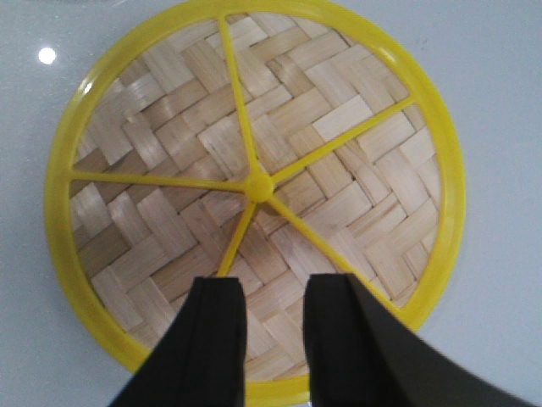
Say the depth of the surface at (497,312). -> 24.1 cm.
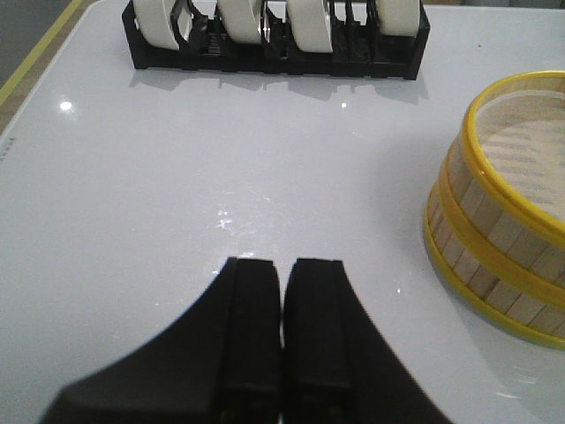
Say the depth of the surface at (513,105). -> 38.9 cm.
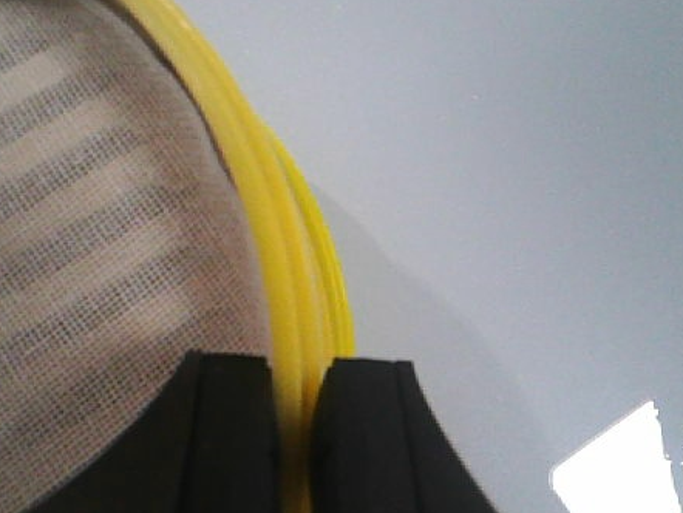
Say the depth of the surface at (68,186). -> 15.9 cm.
